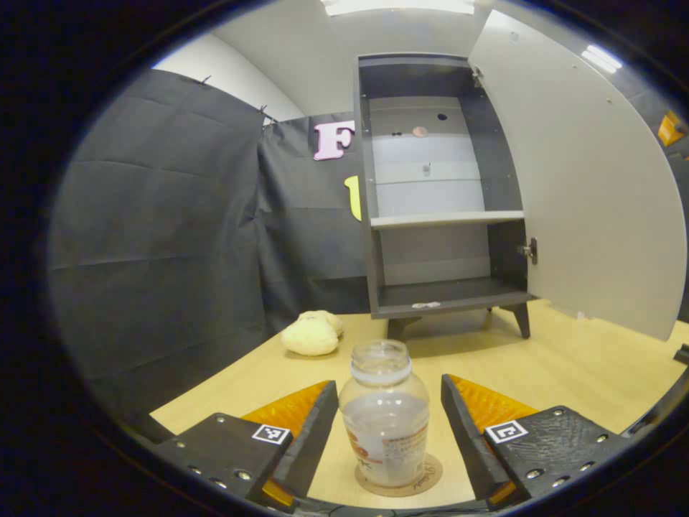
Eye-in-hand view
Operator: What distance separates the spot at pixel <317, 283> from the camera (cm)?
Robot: 110.8cm
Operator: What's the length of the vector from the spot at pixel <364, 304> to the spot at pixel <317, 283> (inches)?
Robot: 9.9in
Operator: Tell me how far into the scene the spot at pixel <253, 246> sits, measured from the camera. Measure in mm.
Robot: 1118mm
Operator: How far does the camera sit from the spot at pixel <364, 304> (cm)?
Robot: 106.8cm
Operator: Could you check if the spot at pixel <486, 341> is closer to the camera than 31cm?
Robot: No
